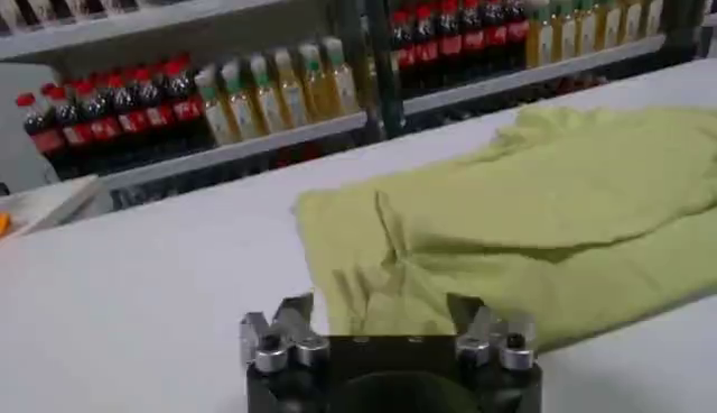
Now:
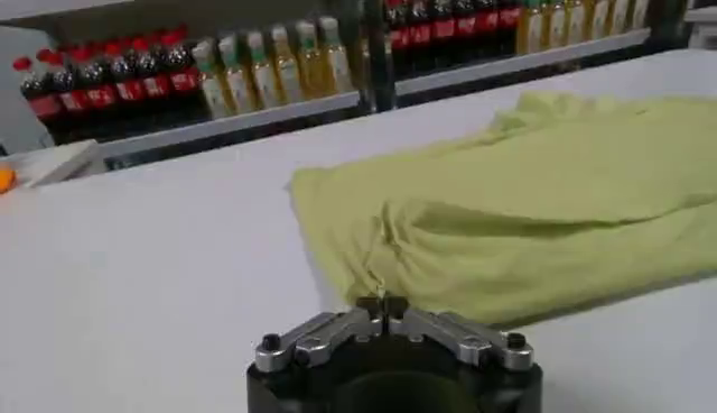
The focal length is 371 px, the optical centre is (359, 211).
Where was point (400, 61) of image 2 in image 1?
[408, 79]
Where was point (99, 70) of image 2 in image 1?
[101, 102]
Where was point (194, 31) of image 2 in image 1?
[196, 59]
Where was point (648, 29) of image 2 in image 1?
[662, 36]
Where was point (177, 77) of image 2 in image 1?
[180, 106]
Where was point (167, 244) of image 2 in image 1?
[163, 306]
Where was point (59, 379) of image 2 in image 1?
out of view
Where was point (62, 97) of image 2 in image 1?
[64, 131]
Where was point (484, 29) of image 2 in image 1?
[493, 44]
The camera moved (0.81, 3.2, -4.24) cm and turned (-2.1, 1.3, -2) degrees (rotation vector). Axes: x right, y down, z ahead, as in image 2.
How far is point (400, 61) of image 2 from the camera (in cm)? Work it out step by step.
Match in image 1: (408, 79)
Lens distortion: small
With the camera's turn undone = (408, 79) rotated by (2.1, -1.3, 2) degrees = (405, 66)
Shift in x = 405 − 400 = 5 px, too small to triangulate
Depth by eye ≈ 112.1 cm
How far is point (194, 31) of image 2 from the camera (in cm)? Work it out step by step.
Match in image 1: (196, 59)
Lens distortion: small
With the camera's turn undone = (196, 59) rotated by (2.1, -1.3, 2) degrees = (189, 35)
Shift in x = 189 − 194 = -5 px, too small to triangulate
Depth by eye ≈ 121.3 cm
